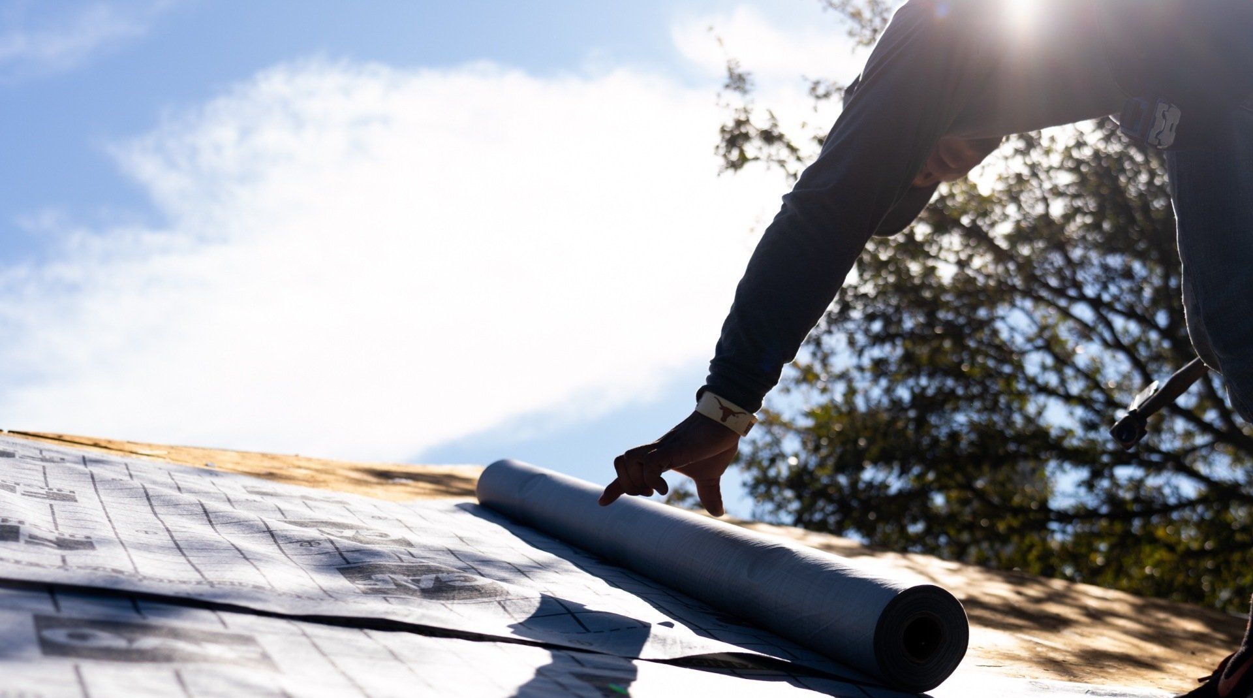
Q: Quick one: depth of the roll of roofing underlayment located at 748,576?
A: 1.80 m
Q: Is pixel 1150,71 out past 0.9 m from the camera? Return a boolean.
A: true
Q: depth from camera for pixel 1025,0
A: 1.73 m
Q: Give me the range from the camera to pixel 979,5.
A: 1.73 m
Q: What's the 3D distance the roll of roofing underlayment located at 748,576 to pixel 1025,0?
A: 0.79 m
Q: Work out how far pixel 960,4 is from the camera's viewpoint.
A: 1.73 m
